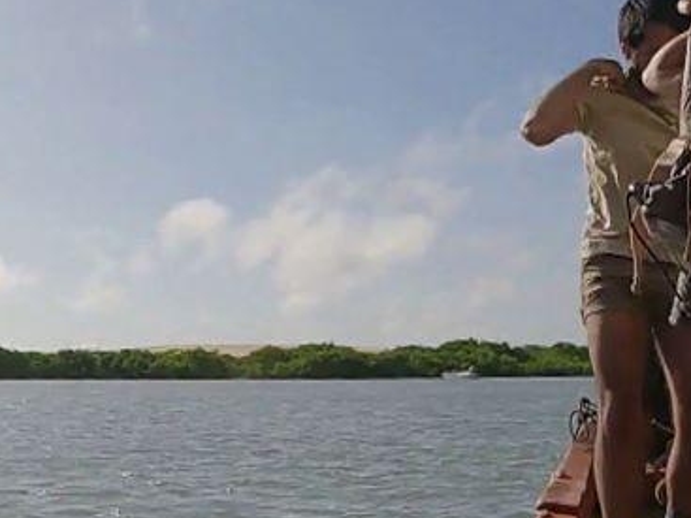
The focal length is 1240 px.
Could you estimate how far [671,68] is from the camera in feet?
10.3

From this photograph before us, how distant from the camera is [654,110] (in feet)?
15.9

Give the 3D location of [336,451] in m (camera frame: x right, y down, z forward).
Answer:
(-0.27, 3.72, 24.38)

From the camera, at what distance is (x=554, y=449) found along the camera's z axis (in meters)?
25.8

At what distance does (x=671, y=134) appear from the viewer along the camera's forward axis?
15.9ft

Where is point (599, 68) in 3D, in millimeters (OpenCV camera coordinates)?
(914, -709, 4829)

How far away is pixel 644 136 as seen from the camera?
4819 millimetres

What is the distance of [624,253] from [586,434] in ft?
14.6

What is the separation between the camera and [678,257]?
2.12 meters

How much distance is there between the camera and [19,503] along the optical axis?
1541 centimetres

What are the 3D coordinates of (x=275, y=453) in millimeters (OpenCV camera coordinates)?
(-1405, 3715, 23895)

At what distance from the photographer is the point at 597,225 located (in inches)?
196

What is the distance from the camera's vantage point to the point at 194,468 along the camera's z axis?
2061cm

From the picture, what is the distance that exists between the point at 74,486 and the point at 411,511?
5.62m
